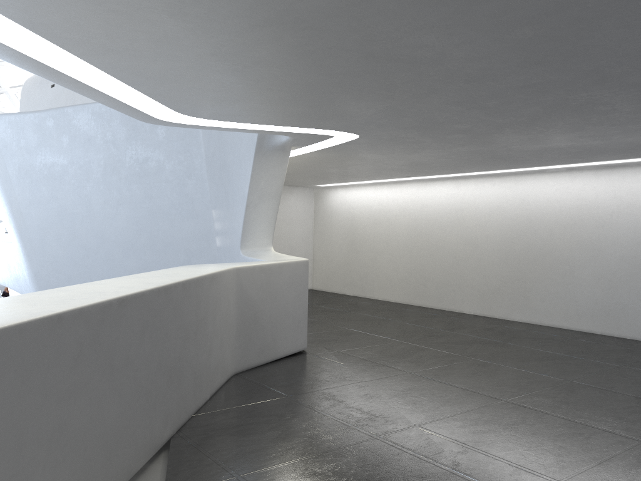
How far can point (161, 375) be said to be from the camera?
5.68 metres

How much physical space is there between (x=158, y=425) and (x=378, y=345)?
6.09 meters

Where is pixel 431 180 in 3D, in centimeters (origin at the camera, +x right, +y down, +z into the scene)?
(332, -181, 1661)

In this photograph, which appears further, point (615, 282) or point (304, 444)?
point (615, 282)

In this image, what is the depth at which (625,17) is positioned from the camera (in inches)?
166

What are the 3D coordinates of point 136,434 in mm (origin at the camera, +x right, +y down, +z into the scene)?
(-1691, 1777, 5092)

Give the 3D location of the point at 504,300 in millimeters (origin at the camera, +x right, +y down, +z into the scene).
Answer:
(4874, 1602, 14726)

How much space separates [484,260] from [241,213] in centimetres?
712

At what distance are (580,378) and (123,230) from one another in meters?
12.0

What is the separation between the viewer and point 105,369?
4478mm

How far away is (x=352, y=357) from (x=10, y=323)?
7181 mm

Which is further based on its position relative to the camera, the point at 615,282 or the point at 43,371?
the point at 615,282

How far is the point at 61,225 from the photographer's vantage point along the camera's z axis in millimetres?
16592

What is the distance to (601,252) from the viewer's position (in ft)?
41.9

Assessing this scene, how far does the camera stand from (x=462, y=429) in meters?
6.42

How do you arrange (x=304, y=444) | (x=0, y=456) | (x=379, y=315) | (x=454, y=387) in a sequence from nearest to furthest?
(x=0, y=456)
(x=304, y=444)
(x=454, y=387)
(x=379, y=315)

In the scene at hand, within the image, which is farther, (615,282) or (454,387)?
(615,282)

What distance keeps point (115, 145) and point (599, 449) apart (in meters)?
13.9

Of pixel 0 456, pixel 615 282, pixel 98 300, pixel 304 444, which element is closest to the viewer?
pixel 0 456

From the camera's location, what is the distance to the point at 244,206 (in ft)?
38.1

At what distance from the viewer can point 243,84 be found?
588 centimetres

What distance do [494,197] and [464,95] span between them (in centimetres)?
892

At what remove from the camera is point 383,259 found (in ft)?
59.7
